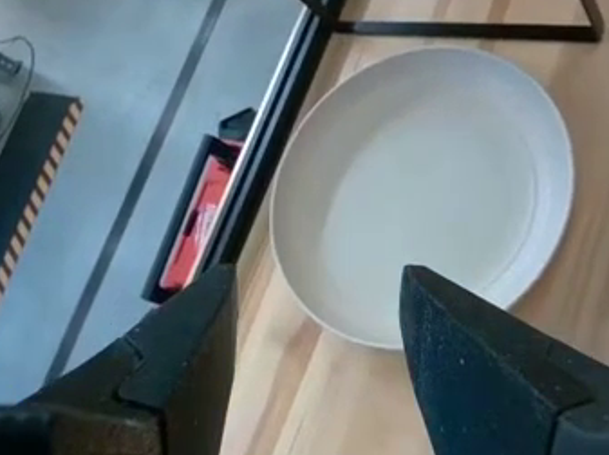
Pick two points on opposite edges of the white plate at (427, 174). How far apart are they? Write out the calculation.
True size ≈ 19.8 cm
Edge pixels: (275, 247), (568, 138)
Size in the image = √((568 − 275)² + (247 − 138)²) = 313 px
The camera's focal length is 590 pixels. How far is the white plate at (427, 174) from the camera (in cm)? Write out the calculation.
Depth = focal length × true size ÷ size in the image = 590 × 19.8 ÷ 313 = 37.3 cm
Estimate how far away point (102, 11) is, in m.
2.723
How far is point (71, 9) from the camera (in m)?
2.926
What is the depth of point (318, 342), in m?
0.400
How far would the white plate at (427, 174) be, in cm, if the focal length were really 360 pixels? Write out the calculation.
Depth = focal length × true size ÷ size in the image = 360 × 19.8 ÷ 313 = 22.8 cm
